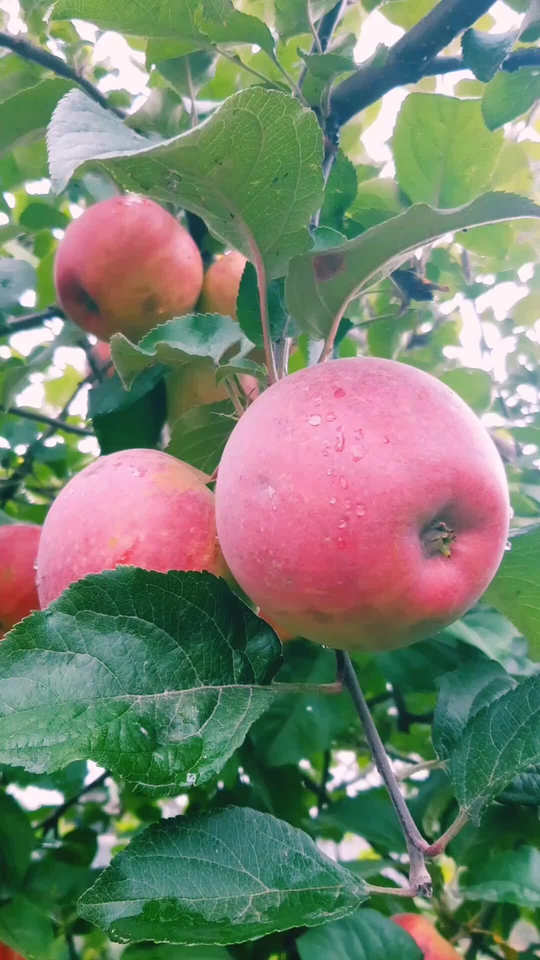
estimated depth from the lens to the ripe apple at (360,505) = 24 cm
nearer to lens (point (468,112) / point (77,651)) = point (77,651)
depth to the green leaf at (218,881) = 26 cm
